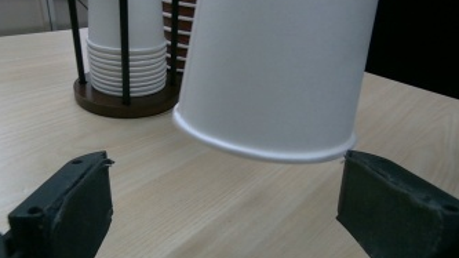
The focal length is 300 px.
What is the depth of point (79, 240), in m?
0.073
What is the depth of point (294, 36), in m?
0.084
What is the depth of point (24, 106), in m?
0.270
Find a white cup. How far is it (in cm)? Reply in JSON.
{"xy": [270, 90], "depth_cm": 9.0}
